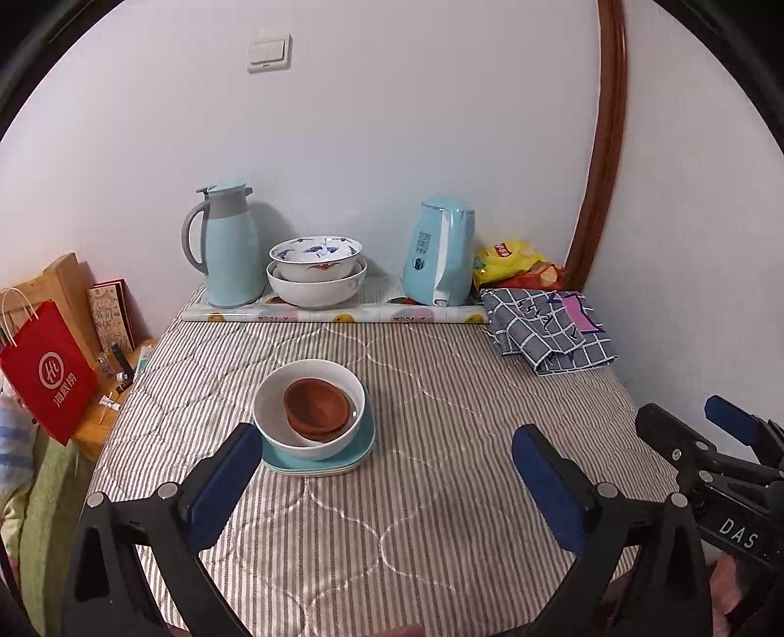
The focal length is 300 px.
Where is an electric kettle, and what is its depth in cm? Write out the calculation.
Position in the image: (436, 273)
Edges: (409, 246), (473, 256)
Apparent size = sqrt((473 - 409)^2 + (256 - 246)^2) = 65 px
Physical size: about 12.6 cm
Depth = focal length * physical size / apparent size = 300 * 12.6 / 65 = 58.2 cm
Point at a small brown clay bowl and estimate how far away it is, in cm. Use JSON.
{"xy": [317, 407], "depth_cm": 32.9}
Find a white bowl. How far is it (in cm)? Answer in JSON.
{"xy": [270, 421], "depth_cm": 30.3}
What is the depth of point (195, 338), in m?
0.472
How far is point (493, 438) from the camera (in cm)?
36.9
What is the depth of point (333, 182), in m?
0.569
